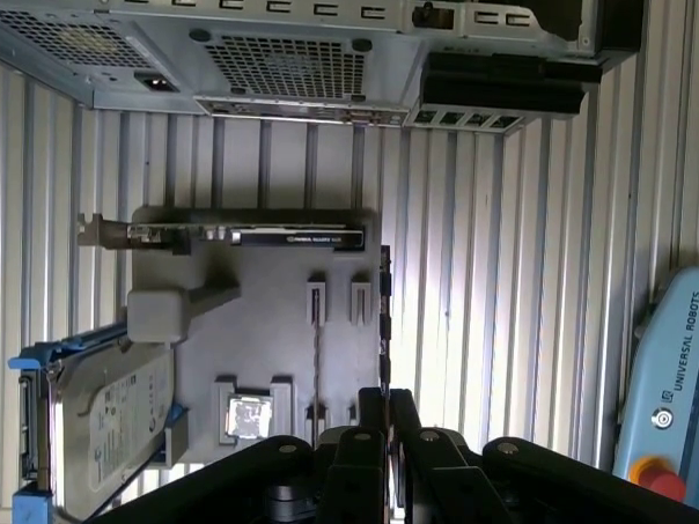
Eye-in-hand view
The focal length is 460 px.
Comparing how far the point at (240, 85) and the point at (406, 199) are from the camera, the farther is the point at (406, 199).
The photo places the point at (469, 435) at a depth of 39.7 cm.
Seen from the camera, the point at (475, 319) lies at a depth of 39.2 cm.
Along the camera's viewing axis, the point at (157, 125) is 38.1 cm out.
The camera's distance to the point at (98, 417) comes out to 27.4 cm.
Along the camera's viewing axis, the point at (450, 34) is 21.4 cm out.
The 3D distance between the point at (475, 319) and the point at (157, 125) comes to 31.4 cm.
